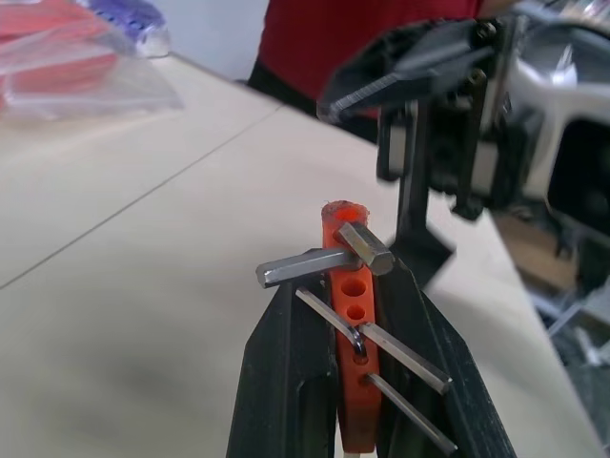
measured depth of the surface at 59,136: 30.5 centimeters
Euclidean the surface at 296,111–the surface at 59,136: 42.8 centimeters
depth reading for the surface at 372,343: 6.5 centimeters
